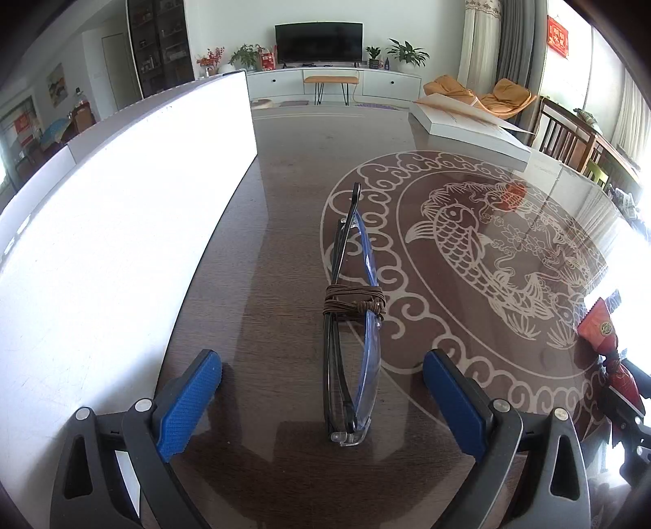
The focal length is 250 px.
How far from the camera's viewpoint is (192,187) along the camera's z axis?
0.135 meters

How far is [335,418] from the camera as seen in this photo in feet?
0.329

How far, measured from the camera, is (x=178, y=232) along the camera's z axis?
12.7 cm

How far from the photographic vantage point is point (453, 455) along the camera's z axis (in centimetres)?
8.4

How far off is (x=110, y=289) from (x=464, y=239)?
0.713 feet

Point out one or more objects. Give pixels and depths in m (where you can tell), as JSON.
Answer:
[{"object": "tall white box wall", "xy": [122, 228], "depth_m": 0.081}, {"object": "packet", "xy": [606, 338]}]

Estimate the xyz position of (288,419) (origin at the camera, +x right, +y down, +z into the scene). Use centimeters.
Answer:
(-1.4, 6.2, 10.0)

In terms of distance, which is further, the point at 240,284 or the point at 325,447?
the point at 240,284

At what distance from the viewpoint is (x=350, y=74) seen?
1.854 metres

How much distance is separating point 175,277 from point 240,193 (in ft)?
0.350

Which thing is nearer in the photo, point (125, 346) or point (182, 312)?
point (125, 346)

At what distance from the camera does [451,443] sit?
8.8 cm

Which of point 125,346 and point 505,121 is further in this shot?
point 505,121

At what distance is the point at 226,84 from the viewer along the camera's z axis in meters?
0.144

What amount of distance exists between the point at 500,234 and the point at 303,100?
270.7 centimetres

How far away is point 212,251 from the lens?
0.530 feet

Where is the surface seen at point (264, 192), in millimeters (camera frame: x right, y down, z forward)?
(-47, -77, 202)

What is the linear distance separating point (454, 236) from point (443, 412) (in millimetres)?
132
